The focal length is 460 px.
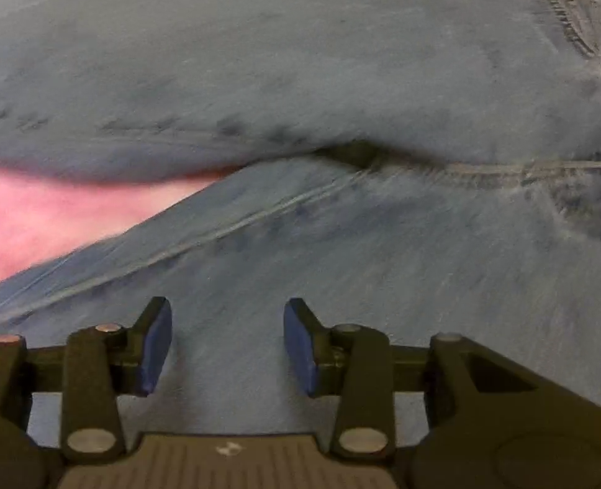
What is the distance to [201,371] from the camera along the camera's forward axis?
17.6cm

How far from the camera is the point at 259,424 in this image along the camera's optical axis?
170mm

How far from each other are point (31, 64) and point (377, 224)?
202mm

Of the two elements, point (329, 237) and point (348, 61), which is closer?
point (329, 237)

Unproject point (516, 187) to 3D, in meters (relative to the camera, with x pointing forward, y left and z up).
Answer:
(0.231, -0.119, 0.028)

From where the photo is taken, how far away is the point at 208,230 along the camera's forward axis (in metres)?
0.199

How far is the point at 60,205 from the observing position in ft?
0.649

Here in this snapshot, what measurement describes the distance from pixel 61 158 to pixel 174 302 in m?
0.091

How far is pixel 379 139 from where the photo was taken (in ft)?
0.727

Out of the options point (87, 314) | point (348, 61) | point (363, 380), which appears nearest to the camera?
point (363, 380)

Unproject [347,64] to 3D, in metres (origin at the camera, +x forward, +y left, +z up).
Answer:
(0.238, -0.028, 0.097)

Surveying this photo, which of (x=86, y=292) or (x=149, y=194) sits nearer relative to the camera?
(x=86, y=292)

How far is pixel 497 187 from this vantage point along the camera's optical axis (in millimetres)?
228

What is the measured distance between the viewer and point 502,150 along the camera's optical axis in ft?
0.769

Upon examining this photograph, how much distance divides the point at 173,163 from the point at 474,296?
0.156 metres

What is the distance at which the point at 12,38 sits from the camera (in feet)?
0.681

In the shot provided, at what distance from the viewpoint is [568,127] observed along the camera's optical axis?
252 mm

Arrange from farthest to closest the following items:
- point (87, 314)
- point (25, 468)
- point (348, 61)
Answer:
point (348, 61) > point (87, 314) > point (25, 468)

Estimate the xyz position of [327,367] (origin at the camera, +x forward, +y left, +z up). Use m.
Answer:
(0.102, -0.007, -0.028)

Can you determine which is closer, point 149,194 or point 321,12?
point 149,194

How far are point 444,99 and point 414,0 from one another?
0.081 meters

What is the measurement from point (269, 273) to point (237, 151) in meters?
0.059

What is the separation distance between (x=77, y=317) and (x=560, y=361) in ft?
0.787
